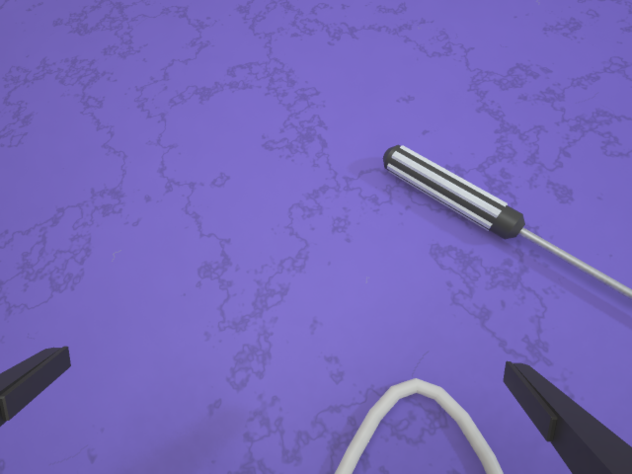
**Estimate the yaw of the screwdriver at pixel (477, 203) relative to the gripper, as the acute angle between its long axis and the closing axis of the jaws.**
around 39°

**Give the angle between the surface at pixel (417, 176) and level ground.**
around 53°

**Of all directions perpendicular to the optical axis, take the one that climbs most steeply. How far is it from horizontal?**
around 29°

